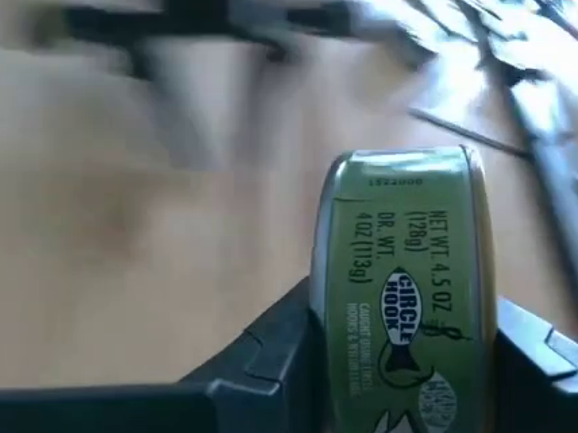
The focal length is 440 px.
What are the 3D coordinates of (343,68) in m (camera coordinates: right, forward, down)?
(0.056, 0.440, -0.150)

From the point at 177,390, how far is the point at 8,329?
0.715 feet

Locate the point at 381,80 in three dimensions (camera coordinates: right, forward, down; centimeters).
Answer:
(10.1, 46.7, -14.8)

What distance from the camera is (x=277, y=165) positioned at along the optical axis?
34.1 centimetres

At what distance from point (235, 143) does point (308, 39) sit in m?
0.166

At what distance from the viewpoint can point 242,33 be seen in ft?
0.826

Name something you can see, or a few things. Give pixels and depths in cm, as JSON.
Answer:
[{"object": "green label wall", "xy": [399, 247], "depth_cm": 7.9}]

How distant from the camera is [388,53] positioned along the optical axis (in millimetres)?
500

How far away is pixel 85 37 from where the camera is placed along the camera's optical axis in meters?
0.235

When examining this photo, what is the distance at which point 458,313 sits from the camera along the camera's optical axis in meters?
0.072

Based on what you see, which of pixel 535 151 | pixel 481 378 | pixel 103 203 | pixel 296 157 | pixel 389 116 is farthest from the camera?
pixel 535 151

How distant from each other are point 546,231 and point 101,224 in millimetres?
503

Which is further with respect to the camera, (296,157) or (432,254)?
(296,157)

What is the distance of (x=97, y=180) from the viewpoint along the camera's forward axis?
267 millimetres

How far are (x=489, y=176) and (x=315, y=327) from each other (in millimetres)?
491

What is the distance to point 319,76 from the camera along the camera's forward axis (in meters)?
0.414

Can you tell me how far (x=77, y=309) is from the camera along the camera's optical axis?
233mm

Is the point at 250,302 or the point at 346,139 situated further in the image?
the point at 346,139
